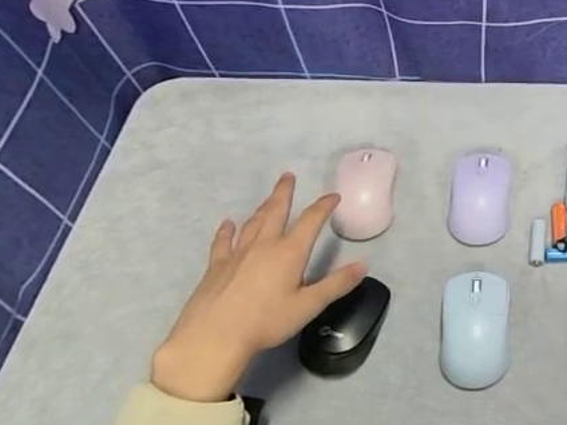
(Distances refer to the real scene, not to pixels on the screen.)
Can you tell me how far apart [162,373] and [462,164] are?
32.8 cm

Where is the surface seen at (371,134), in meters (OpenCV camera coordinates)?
(0.089, -0.092, 0.699)

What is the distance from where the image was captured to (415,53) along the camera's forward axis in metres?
0.690

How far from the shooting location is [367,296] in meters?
0.577

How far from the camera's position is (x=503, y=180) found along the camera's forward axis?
59.3cm

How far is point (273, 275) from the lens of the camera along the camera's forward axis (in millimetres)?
467

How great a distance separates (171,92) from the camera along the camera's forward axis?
0.809m

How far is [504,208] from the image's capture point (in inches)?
22.91

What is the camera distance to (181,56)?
2.657 feet

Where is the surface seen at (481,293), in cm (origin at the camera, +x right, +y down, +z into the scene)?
(16.0, 7.8, 52.7)

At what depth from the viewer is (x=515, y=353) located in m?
0.518

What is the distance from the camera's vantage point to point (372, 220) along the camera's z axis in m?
0.623

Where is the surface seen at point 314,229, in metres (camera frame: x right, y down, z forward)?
(0.023, 0.014, 0.506)
